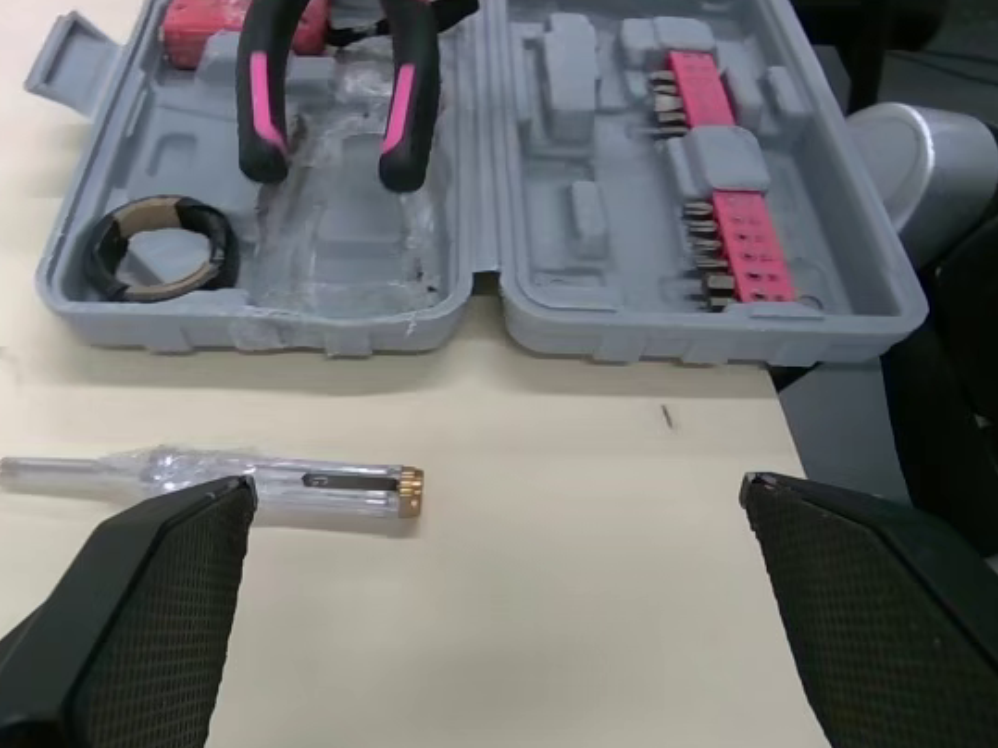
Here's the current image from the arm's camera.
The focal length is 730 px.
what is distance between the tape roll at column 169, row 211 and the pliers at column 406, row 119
Best guess: 8.0 centimeters.
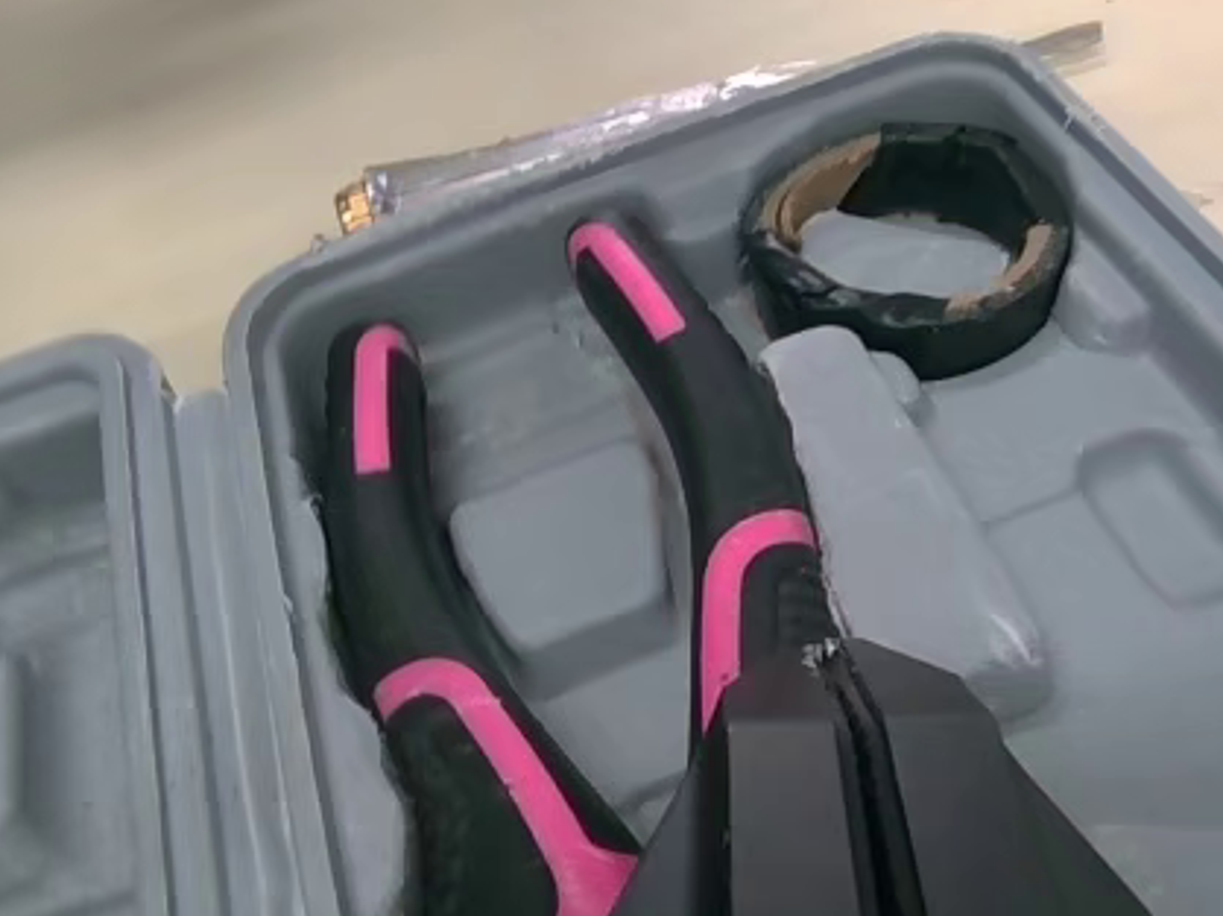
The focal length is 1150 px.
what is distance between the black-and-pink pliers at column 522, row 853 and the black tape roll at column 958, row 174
Best guess: 11.1 centimeters.
